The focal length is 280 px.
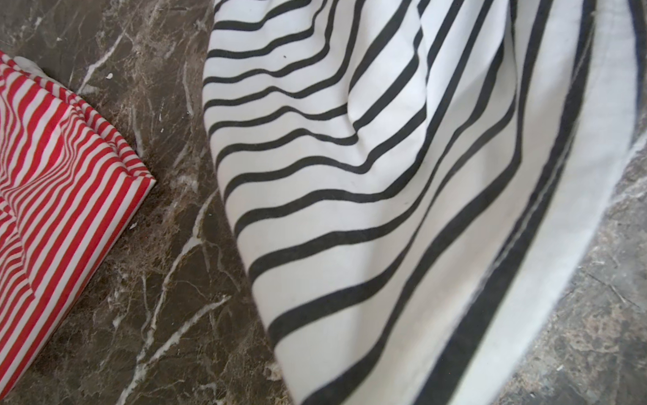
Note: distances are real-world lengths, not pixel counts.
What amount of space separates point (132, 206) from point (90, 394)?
0.478 feet

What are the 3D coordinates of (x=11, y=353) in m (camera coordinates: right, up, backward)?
(-0.223, -0.100, -0.226)

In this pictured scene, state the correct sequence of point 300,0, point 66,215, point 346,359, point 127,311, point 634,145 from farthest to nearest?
point 127,311
point 66,215
point 300,0
point 634,145
point 346,359

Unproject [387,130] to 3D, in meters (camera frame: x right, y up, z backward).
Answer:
(0.035, 0.037, -0.152)

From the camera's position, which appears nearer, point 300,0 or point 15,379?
point 300,0

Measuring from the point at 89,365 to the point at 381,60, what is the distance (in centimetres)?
30.1

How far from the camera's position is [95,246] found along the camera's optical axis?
0.22 meters

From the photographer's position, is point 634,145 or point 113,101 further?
point 113,101

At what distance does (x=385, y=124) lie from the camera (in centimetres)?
15.2

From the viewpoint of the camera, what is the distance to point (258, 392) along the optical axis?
198mm

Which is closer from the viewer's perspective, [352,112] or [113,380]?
[352,112]

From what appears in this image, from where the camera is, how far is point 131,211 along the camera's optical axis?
0.718ft

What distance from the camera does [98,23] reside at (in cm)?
26.0

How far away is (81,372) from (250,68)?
25.7 cm

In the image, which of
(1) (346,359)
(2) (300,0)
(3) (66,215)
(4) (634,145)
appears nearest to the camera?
(1) (346,359)

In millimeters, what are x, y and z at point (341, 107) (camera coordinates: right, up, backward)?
(11, 52, -165)

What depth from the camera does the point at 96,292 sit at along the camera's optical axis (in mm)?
244

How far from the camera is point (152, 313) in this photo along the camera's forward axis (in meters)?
0.23

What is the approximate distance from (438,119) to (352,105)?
0.154 feet

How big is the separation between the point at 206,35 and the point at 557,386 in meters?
0.31

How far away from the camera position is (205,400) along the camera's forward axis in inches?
8.25

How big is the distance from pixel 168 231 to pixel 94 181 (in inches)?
2.22

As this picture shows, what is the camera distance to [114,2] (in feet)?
0.84
